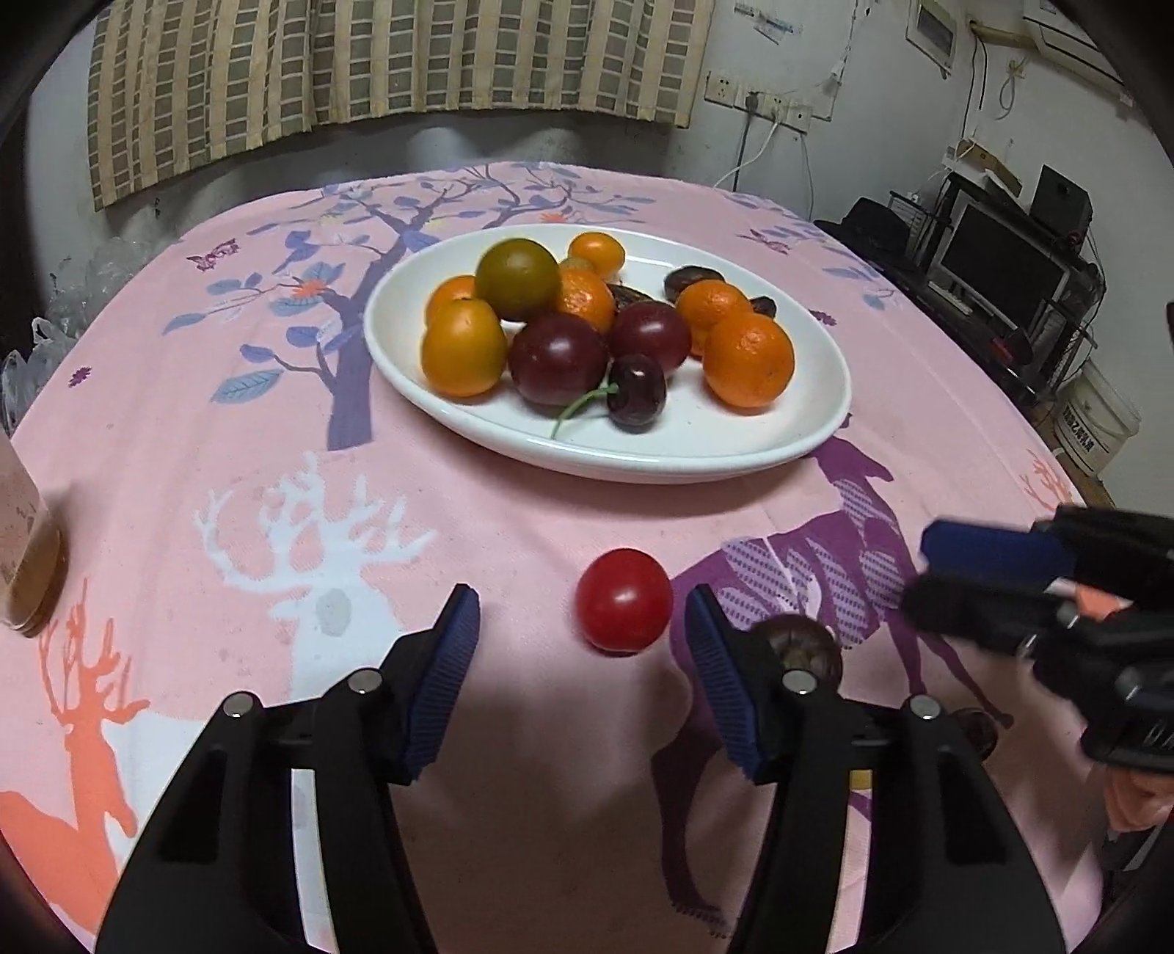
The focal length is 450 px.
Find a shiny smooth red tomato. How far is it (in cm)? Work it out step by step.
Pixel: (624, 601)
Endpoints: (623, 547), (623, 655)
Span in pixels = 655 - 547 = 108 px
True span ~ 3.2 cm
Depth = focal length * true span / span in pixels = 450 * 3.2 / 108 = 13.3 cm
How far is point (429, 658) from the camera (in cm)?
8.5
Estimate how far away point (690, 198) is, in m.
0.516
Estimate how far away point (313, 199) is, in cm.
39.9
